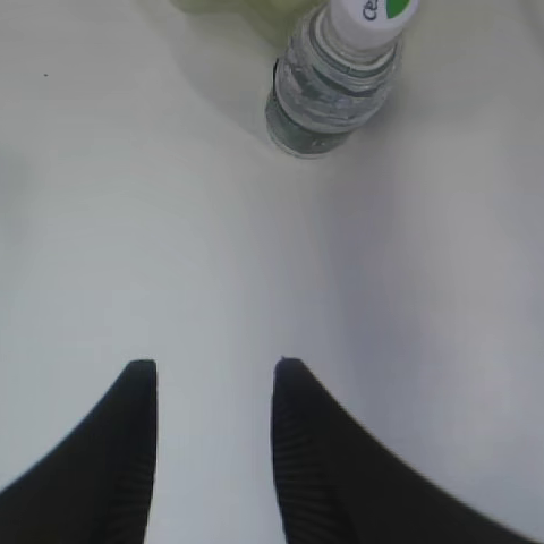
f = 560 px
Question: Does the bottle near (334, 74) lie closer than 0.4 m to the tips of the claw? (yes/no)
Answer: yes

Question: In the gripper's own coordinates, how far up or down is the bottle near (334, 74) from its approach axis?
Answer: up by 0.061 m

